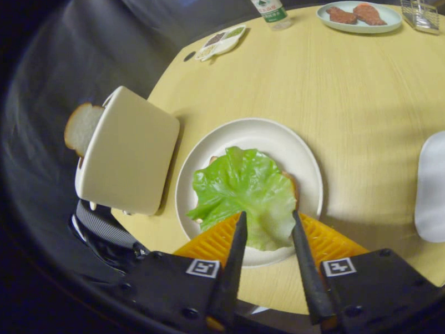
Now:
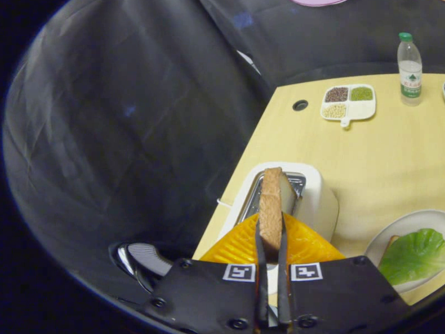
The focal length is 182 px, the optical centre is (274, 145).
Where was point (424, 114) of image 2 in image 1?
[291, 34]
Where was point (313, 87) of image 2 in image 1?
[205, 40]
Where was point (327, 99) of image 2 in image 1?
[206, 45]
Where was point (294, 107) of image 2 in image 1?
[186, 58]
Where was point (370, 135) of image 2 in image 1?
[227, 64]
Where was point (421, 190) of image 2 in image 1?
[261, 100]
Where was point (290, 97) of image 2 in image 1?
[186, 52]
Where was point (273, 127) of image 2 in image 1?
[165, 80]
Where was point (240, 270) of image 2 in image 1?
on the gripper
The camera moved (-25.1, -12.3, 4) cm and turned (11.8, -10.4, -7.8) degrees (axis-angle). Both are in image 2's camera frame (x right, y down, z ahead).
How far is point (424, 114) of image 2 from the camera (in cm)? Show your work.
Same point in image 1: (291, 34)
Lens distortion: too large to triangulate
Depth ≈ 35.7 cm
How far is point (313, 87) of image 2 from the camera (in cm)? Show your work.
Same point in image 1: (205, 40)
Lens distortion: too large to triangulate
Depth ≈ 66.3 cm
